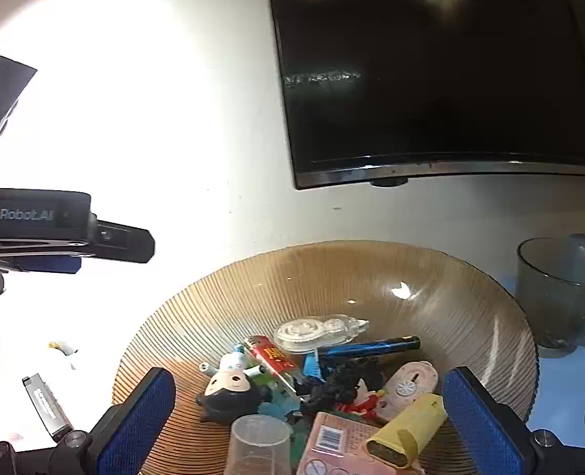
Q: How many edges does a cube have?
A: 12 edges
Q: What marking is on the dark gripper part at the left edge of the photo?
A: White lettering reading Robot.AI
Q: Tell me the distance from the camera to the pink card box located at (355, 462).
A: 11.5 centimeters.
Q: What distance separates the bowl located at (406, 273) from the camera?
A: 27.4 centimeters.
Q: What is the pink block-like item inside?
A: The large brown bowl
Q: does point (391, 414) sit further than 40 centimeters away from the lens
(yes/no)
A: No.
Q: How far does the spot located at (233, 389) lie from the point of view of this shot?
A: 18.5 centimeters.
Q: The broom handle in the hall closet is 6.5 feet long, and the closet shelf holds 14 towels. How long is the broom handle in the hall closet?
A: The broom handle is 6.5 feet long.
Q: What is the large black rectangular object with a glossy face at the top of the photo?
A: It looks like a flat screen, such as a TV or monitor.
